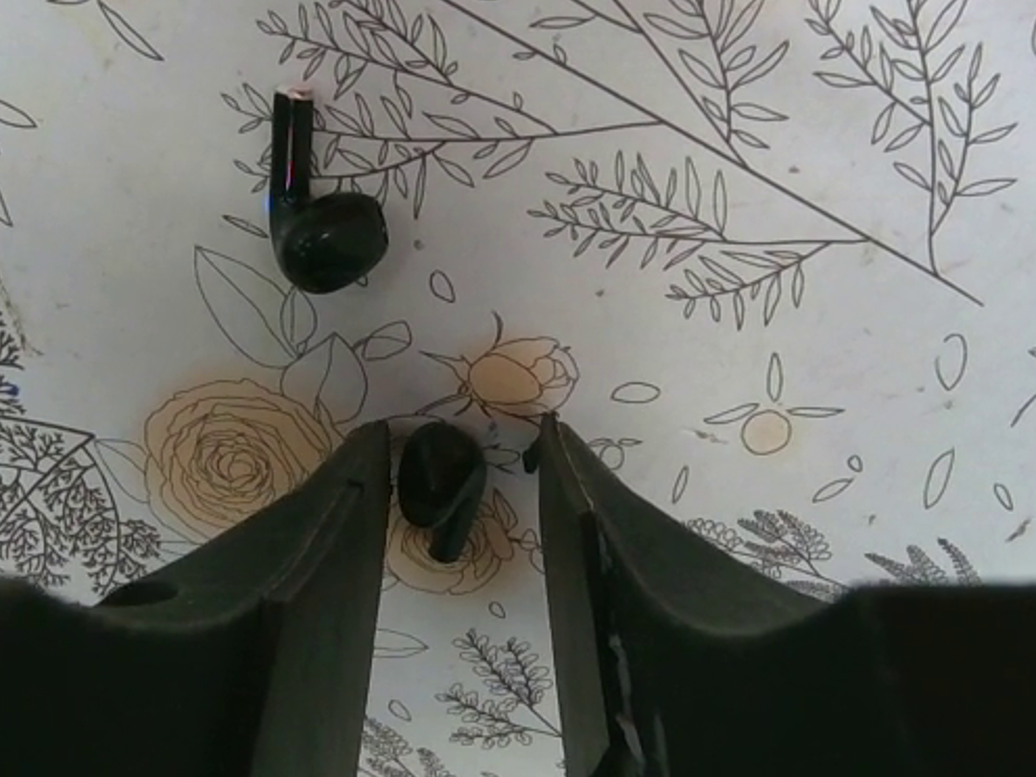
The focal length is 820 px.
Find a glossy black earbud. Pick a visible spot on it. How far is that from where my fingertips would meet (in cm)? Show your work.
Where the fingertips would meet: at (463, 442), depth ≈ 14.9 cm
Glossy black earbud: at (328, 239), depth ≈ 12.6 cm
Ahead = object depth - fingertip depth = 12.6 - 14.9 = -2.3 cm
Right of the fingertips ≈ -2.0 cm
Down from the fingertips ≈ -3.4 cm
Total distance = sqrt(ahead^2 + right^2 + down^2) = sqrt((-2.3)^2 + (-2.0)^2 + (-3.4)^2) = 4.6 cm
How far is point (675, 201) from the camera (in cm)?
13.2
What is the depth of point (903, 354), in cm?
14.2
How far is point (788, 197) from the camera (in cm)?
13.1
